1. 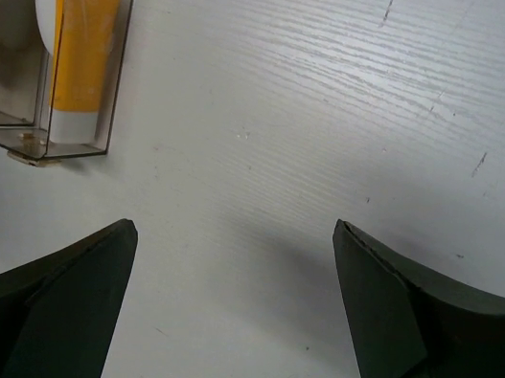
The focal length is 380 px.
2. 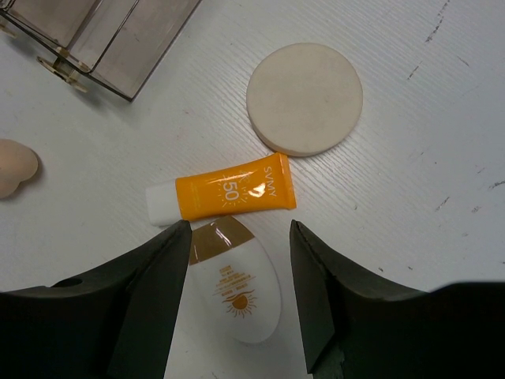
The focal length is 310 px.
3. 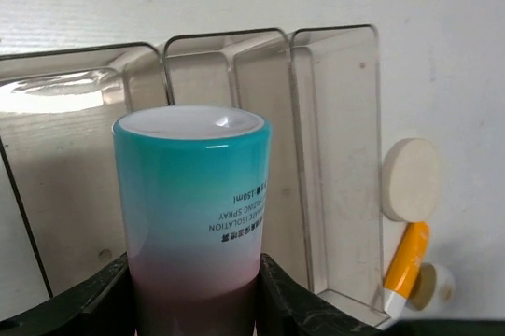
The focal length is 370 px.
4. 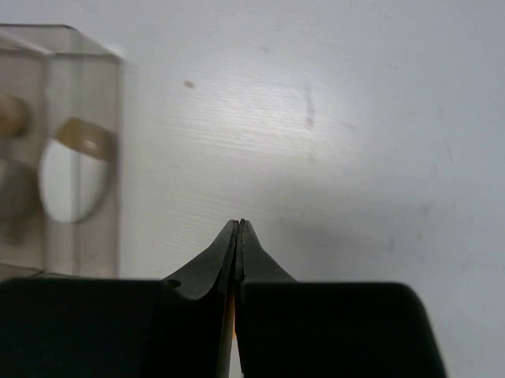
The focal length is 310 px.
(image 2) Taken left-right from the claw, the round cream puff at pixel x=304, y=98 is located 4 centimetres right.
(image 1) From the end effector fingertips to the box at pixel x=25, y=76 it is 28 centimetres.
